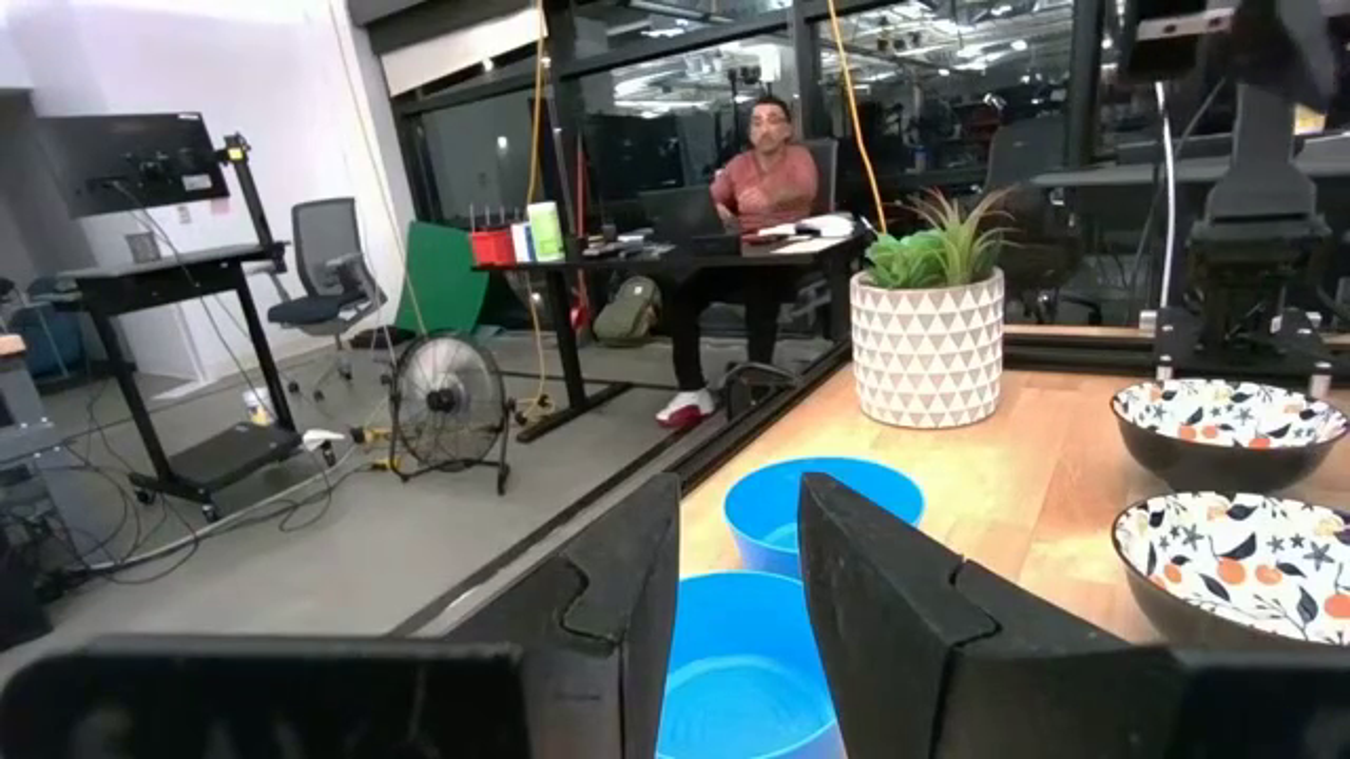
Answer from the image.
Please check if the monitor at (127, 157)'s width goes beyond 2 ft.
A) No
B) Yes
A) No
distance camera the monitor at (127, 157)
A) 4.8 ft
B) 15.0 ft
C) 8.4 ft
C) 8.4 ft
When you look at this photo, can you tell me which of the two, the desk at (718, 260) or the floor fan at (439, 391), is positioned farther away from the camera that took it?
A) the floor fan
B) the desk
A) the floor fan
What's the 3D distance the monitor at (127, 157) to the floor fan at (439, 391)?
A) 4.9 ft
B) 2.3 ft
A) 4.9 ft
